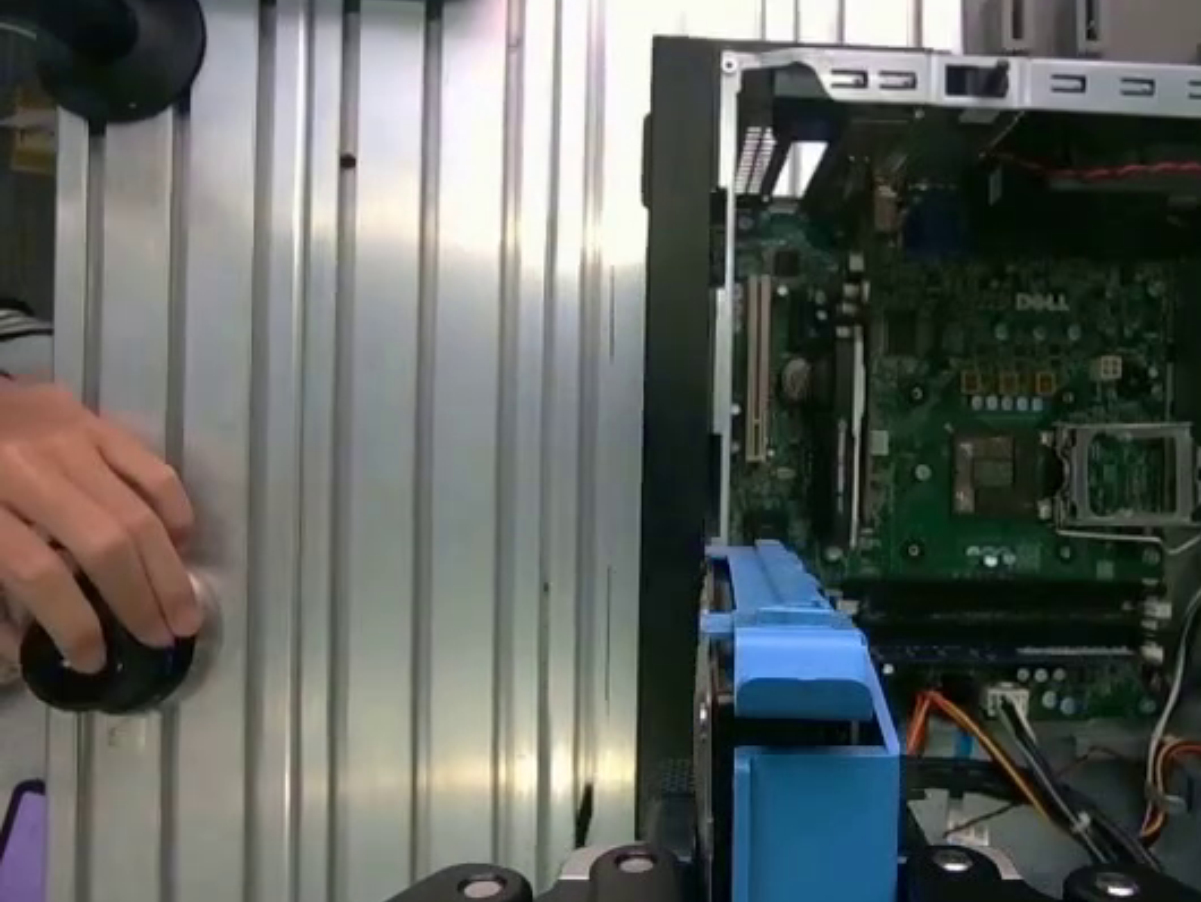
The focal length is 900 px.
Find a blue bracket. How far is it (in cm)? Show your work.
Location: (819, 807)
Edges: (734, 760), (899, 744)
Size in the image = √((899 − 734)² + (760 − 744)²) = 166 px
Actual size ≈ 2.1 cm
Distance from the camera = focal length × actual size ÷ size in the image = 900 × 2.1 ÷ 166 = 11.4 cm
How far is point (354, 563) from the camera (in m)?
0.44
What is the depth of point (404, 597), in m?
0.44
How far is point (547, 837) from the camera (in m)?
0.44
